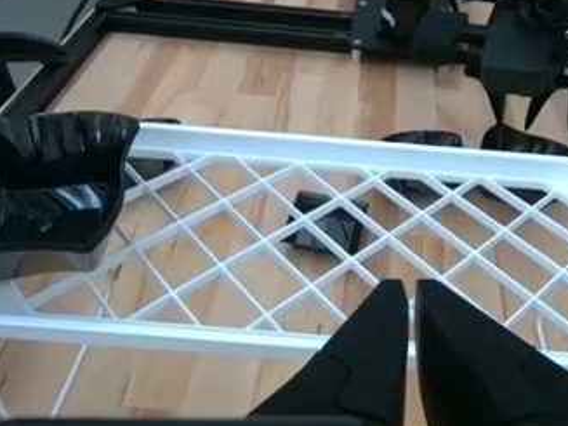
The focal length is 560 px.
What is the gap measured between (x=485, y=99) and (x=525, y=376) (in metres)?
0.604

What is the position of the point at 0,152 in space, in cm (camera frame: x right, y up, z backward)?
(-13.5, 2.9, -29.1)

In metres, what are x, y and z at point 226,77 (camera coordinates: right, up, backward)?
(-0.062, 0.153, -0.650)

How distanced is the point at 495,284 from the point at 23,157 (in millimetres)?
337

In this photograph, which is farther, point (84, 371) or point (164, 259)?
point (164, 259)

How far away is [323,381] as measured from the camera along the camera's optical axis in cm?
6.6

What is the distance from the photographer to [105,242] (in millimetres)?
242

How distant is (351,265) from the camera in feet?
0.881

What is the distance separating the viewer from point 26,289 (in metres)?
0.266

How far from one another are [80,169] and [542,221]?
0.236 m

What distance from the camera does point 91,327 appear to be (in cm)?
24.2

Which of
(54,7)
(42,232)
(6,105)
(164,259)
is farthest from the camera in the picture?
(54,7)

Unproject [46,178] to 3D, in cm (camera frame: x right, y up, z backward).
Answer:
(-11.6, 1.7, -29.5)

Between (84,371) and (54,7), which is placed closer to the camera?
(84,371)

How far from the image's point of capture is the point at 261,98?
619mm

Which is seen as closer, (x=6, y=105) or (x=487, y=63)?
(x=487, y=63)

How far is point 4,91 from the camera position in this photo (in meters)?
0.655

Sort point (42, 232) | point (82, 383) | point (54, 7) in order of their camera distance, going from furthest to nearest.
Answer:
point (54, 7), point (82, 383), point (42, 232)

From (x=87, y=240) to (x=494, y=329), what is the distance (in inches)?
8.19

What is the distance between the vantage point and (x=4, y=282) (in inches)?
10.18

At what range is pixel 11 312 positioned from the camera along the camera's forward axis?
0.835 feet

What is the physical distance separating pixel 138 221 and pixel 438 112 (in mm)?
330
